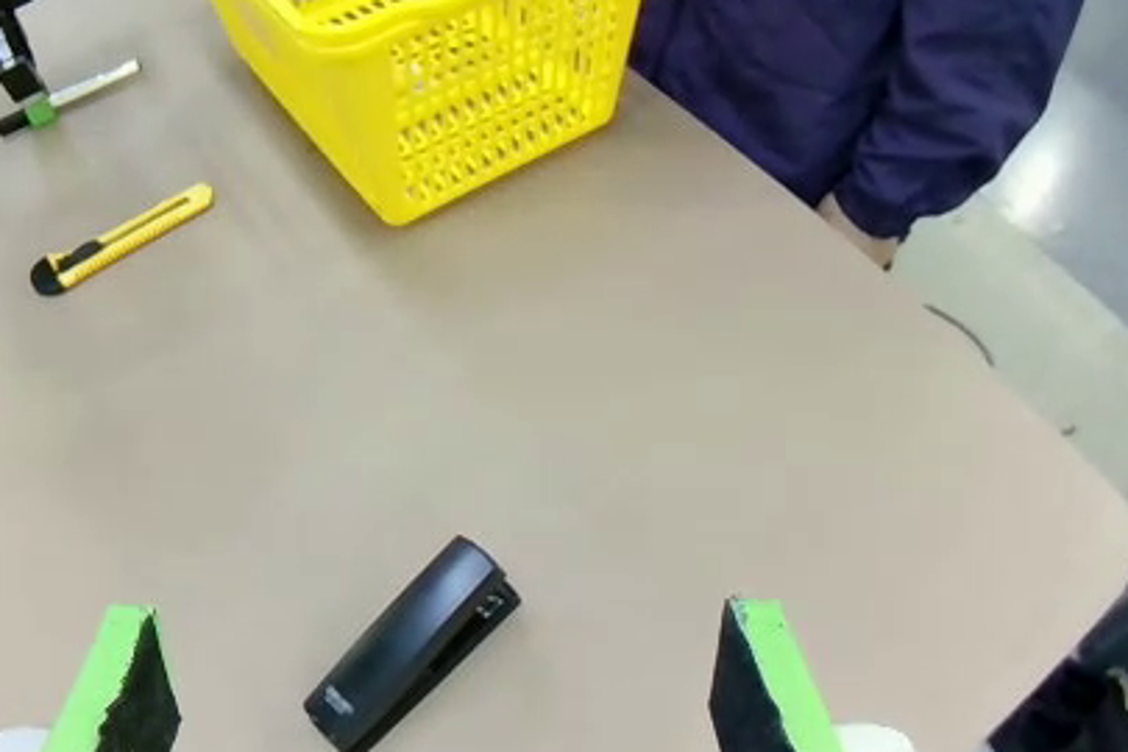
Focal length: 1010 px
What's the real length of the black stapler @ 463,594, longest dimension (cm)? Roughly 11.2cm
